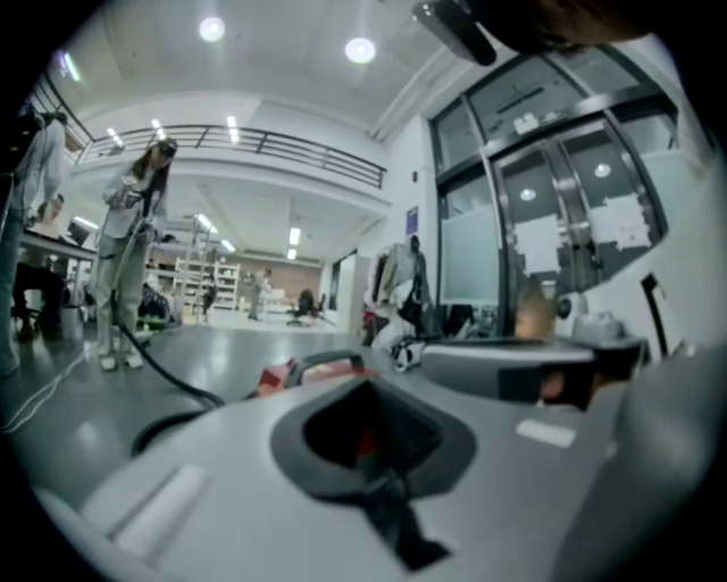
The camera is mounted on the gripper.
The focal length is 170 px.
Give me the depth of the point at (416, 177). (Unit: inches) about 92.6 in
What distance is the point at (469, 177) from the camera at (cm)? about 194.3 cm
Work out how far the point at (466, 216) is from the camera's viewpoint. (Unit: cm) about 209.2 cm
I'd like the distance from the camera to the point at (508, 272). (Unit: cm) about 157.9 cm
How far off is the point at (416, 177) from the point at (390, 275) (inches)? about 64.8 in
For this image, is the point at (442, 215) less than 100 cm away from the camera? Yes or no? no
